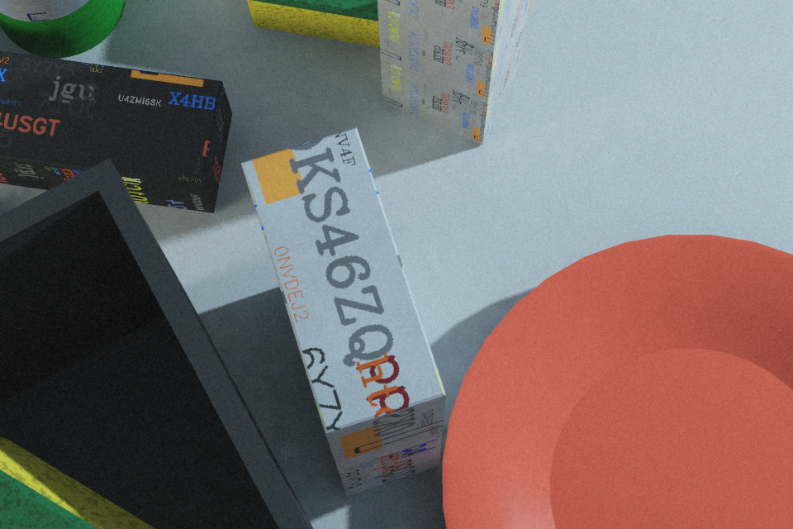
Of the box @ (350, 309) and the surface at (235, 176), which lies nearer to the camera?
Looking at the box @ (350, 309) and the surface at (235, 176), the camera sits closer to the box @ (350, 309).
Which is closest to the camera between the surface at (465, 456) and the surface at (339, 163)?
Looking at the surface at (465, 456) and the surface at (339, 163), the camera sits closer to the surface at (339, 163).
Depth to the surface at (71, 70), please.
The photo places the surface at (71, 70) at a depth of 0.671 m.
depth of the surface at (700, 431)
The camera is separated from the surface at (700, 431) by 0.664 m.
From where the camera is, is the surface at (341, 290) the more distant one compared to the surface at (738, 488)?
no
